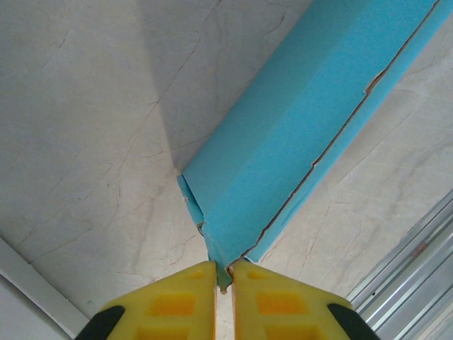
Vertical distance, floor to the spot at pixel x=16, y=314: 0.032 m
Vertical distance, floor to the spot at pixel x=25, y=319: 0.032 m
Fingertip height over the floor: 0.145 m
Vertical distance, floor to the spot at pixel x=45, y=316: 0.030 m
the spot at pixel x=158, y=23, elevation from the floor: 0.000 m
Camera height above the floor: 0.232 m
